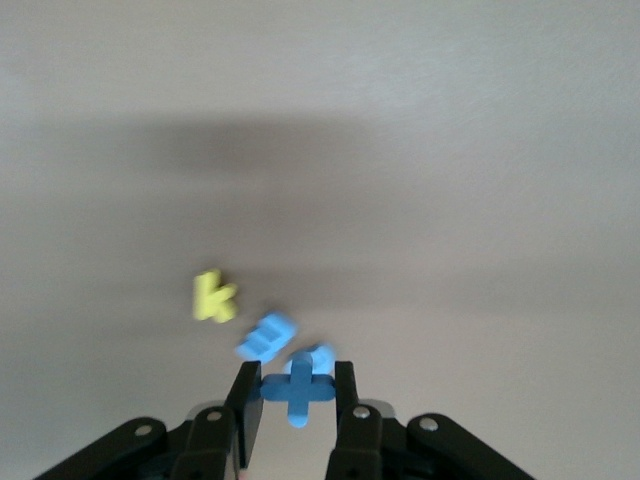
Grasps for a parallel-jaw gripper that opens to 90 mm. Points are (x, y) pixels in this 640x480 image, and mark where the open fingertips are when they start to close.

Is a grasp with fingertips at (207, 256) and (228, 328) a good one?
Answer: Yes

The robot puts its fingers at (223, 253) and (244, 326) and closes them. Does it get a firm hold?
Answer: No

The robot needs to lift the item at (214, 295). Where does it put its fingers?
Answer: [[215, 329], [216, 255]]

